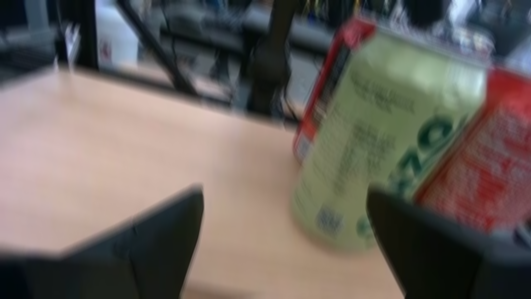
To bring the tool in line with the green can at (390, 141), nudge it right.
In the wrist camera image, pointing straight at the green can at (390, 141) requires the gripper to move up.
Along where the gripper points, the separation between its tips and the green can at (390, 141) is 2.9 centimeters.
